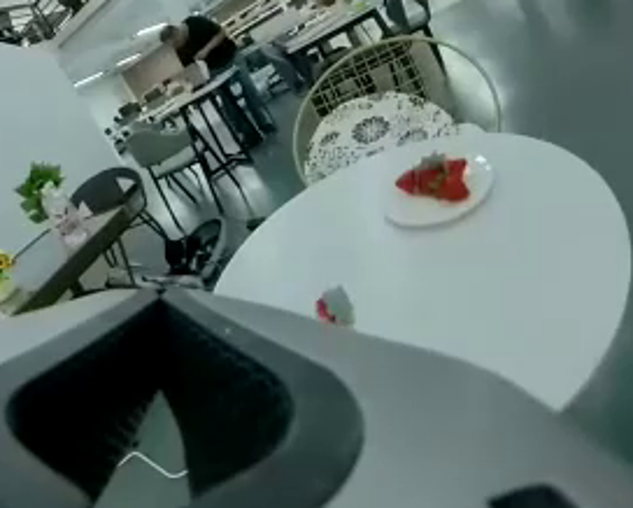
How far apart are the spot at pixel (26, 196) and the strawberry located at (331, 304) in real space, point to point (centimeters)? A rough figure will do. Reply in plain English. A straight line from the spot at pixel (26, 196) to the strawberry located at (331, 304) would be 128 centimeters long.
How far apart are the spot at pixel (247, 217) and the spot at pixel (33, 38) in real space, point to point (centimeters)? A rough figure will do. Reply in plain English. A straight line from the spot at pixel (247, 217) to the spot at pixel (33, 38) would be 557 centimeters long.
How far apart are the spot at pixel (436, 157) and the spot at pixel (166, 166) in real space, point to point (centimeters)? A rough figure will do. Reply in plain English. A straight line from the spot at pixel (436, 157) to the spot at pixel (166, 166) would be 218 centimeters long.
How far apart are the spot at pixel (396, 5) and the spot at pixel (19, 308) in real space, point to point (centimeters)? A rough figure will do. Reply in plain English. A straight line from the spot at pixel (396, 5) to the spot at pixel (19, 308) would be 228 centimeters long.
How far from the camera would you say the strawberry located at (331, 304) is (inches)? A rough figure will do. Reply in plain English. In camera coordinates, the strawberry located at (331, 304) has a depth of 16 inches.
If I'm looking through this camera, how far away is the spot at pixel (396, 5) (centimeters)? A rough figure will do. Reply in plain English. The depth of the spot at pixel (396, 5) is 175 centimeters.
